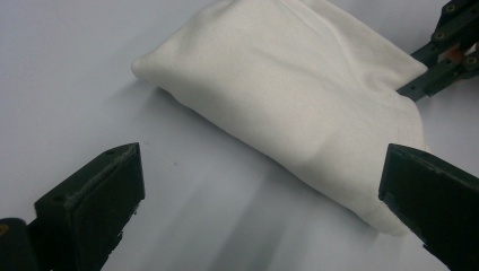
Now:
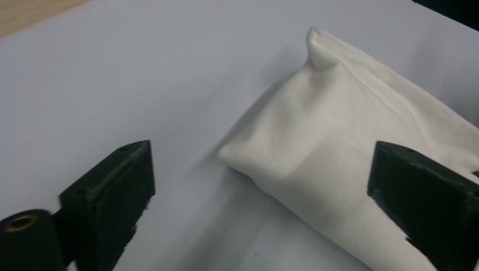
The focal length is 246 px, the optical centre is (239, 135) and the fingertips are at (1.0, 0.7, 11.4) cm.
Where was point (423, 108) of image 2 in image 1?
[343, 29]
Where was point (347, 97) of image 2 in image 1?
[261, 10]
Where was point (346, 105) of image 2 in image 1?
[259, 16]
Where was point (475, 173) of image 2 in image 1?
[397, 90]
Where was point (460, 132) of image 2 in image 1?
[378, 49]
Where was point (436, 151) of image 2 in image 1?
[358, 70]
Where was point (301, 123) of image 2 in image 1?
[209, 29]
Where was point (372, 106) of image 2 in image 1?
[289, 21]
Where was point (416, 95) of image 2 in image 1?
[336, 15]
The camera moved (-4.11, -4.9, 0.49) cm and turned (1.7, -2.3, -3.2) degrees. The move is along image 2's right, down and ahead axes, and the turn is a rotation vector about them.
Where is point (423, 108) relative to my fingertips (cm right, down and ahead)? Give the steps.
Match in image 1: (343, 29)
Lens distortion: small
Corrected for the turn = (343, 29) rotated by (-1.7, 2.3, 3.2) degrees = (359, 42)
Parallax in y = 42 − 108 = -66 px
Pixels from centre = 42 − 135 = -93 px
Depth = (focal length × move down − pixels from centre × move ahead) ÷ parallax = (246 × (-4.9) − (-93) × 0.49) ÷ (-66) = (-1205.4 − (-45.57)) ÷ (-66) = -1159.83 ÷ (-66) = 17.6 cm
Right of the camera = (x − centre x) × depth ÷ focal length = (423 − 239) × 17.6 ÷ 246 = 13.2 cm
Down from the camera = (y − centre y) × depth ÷ focal length = (108 − 135) × 17.6 ÷ 246 = -1.9 cm
From the fingertips = (right, down, depth) − fingertips = (13.2, -1.9, 17.6) − (1.0, 0.7, 11.4) = (12.2, -2.6, 6.2) cm
Between the fingers? no
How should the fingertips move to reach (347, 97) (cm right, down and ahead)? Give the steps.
Match in image 1: (261, 10)
Lens distortion: small
Corrected for the turn = (261, 10) rotated by (-1.7, 2.3, 3.2) degrees = (277, 20)
Parallax in y = 20 − 97 = -77 px
Pixels from centre = 20 − 135 = -115 px
Depth = (focal length × move down − pixels from centre × move ahead) ÷ parallax = (246 × (-4.9) − (-115) × 0.49) ÷ (-77) = (-1205.4 − (-56.35)) ÷ (-77) = -1149.05 ÷ (-77) = 14.9 cm
Right of the camera = (x − centre x) × depth ÷ focal length = (347 − 239) × 14.9 ÷ 246 = 6.5 cm
Down from the camera = (y − centre y) × depth ÷ focal length = (97 − 135) × 14.9 ÷ 246 = -2.3 cm
From the fingertips = (right, down, depth) − fingertips = (6.5, -2.3, 14.9) − (1.0, 0.7, 11.4) = (5.5, -3.0, 3.5) cm
Between the fingers? no
